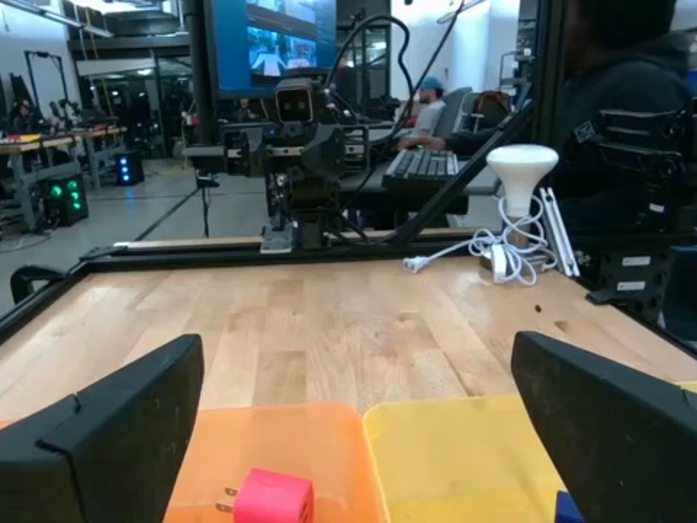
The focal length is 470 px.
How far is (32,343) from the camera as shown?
0.51 metres

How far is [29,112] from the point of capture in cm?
448.8

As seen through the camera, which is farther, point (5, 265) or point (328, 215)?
point (5, 265)

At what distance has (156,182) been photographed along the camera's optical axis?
5.82m

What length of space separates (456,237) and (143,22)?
567.0 centimetres

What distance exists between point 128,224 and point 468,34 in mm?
3653

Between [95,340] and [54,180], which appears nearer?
[95,340]

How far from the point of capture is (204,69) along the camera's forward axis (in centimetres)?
115.5

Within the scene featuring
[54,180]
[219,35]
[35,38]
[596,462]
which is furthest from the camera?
[35,38]

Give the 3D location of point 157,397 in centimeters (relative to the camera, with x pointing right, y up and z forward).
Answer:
(-3.4, -2.4, 8.0)

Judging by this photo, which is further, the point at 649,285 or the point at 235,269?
the point at 649,285

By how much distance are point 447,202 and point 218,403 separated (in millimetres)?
496

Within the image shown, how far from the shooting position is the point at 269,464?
0.968ft

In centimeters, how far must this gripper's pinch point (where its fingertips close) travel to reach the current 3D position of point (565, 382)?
4.3

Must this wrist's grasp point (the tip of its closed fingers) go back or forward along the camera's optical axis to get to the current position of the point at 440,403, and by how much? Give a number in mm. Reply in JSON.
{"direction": "forward", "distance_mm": 183}

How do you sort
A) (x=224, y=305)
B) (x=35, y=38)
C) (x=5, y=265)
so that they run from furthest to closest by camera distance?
(x=35, y=38) > (x=5, y=265) > (x=224, y=305)

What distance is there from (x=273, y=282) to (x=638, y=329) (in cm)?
44.8

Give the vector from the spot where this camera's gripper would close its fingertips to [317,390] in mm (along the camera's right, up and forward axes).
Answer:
(-31, -96, 314)

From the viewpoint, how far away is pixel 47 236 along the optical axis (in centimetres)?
418.9

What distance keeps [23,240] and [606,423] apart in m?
4.99

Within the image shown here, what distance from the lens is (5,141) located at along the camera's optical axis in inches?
155.40

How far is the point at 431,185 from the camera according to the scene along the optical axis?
3.085ft

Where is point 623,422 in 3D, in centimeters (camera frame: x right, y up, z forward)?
(4.3, -2.6, 7.7)

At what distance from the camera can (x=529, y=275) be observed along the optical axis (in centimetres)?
68.0

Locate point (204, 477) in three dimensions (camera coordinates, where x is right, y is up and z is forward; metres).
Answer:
(-0.094, -0.140, 0.296)

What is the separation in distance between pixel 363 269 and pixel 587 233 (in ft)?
1.27

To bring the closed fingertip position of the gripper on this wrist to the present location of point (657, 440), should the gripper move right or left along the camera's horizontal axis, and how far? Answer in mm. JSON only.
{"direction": "right", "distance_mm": 43}
